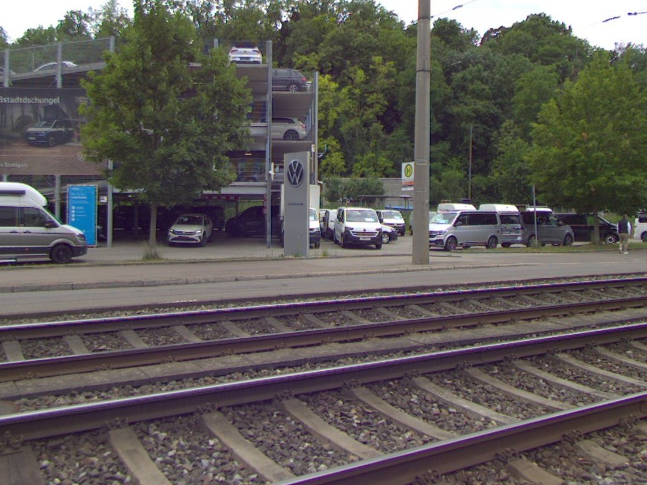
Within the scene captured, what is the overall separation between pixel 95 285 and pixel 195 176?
23.6ft

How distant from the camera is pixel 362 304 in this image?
905cm

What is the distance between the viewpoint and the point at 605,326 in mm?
7189

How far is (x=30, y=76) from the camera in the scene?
91.4 feet

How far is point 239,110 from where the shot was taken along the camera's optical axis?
62.5ft

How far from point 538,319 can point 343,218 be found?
21909mm

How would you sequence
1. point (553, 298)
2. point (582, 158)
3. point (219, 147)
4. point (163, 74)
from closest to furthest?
point (553, 298) < point (163, 74) < point (219, 147) < point (582, 158)

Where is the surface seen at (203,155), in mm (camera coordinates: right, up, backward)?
(-3677, 2534, -17696)

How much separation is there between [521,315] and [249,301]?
12.6 feet

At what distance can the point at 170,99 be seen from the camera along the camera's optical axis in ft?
54.6

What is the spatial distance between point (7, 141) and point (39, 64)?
12.7 feet

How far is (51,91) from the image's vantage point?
26.9 meters

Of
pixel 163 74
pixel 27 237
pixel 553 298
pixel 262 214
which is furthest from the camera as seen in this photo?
pixel 262 214

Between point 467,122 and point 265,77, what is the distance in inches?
2053

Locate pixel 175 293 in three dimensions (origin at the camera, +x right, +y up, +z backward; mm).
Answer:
(-2522, -829, -9929)

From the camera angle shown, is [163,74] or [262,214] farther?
[262,214]

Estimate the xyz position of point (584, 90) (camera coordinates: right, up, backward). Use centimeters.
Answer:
(1322, 750, -3097)

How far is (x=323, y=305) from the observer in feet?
28.9

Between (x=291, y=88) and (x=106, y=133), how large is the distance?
60.8ft

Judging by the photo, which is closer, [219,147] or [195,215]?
[219,147]

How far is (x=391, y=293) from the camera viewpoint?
959cm

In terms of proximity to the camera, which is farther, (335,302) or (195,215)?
(195,215)

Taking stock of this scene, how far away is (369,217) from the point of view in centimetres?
2947
